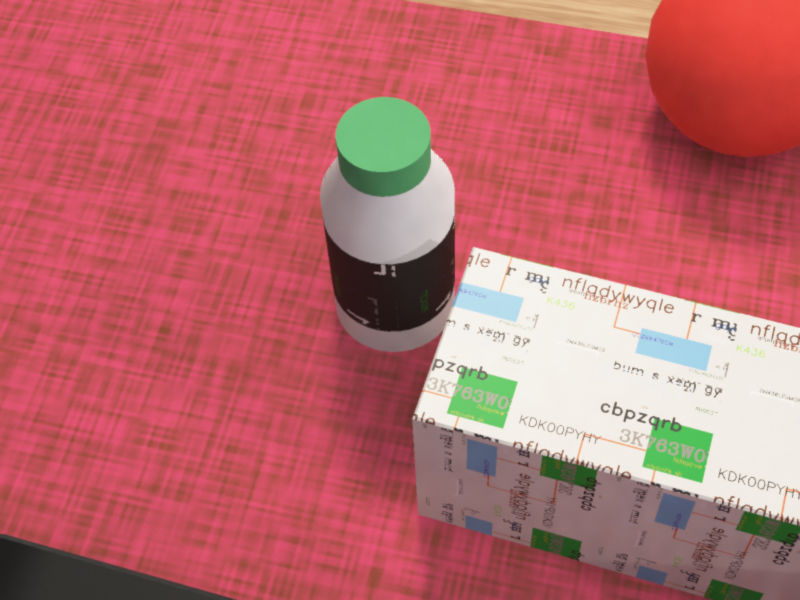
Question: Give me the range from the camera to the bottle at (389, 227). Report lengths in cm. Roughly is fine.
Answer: 43 cm.

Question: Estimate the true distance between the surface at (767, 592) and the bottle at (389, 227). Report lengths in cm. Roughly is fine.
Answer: It's about 17 cm.

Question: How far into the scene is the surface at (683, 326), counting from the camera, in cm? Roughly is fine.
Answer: I'd say 41 cm.

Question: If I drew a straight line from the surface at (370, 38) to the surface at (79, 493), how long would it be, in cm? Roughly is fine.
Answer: About 23 cm apart.

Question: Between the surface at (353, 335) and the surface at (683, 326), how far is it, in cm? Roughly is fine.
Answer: It's about 14 cm.

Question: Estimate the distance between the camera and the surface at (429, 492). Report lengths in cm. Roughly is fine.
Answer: The depth is 44 cm.

